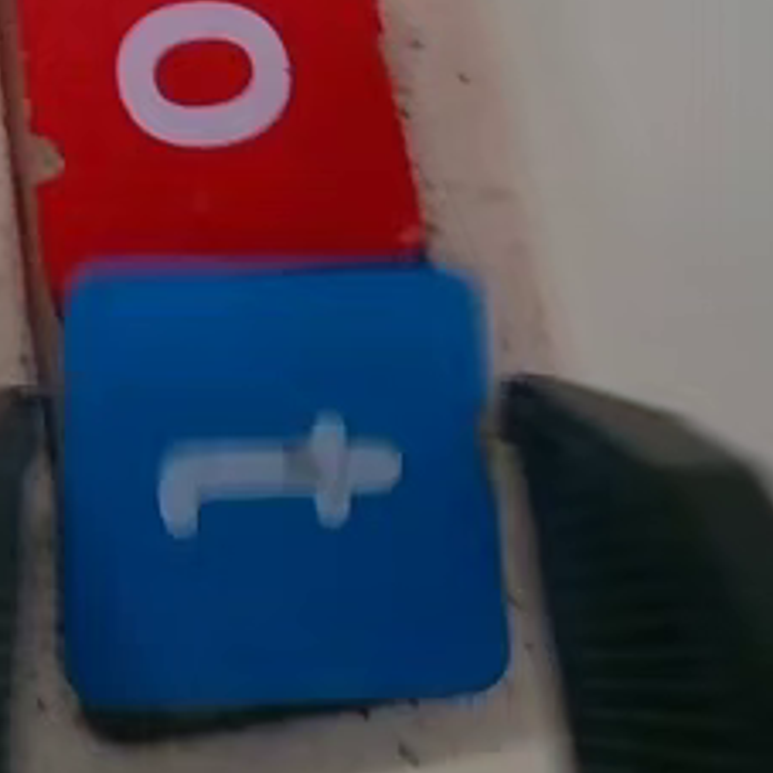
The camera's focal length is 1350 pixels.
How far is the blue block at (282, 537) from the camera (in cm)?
9.1
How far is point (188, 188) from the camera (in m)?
0.104
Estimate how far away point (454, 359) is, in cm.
9.6
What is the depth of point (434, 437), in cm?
9.4
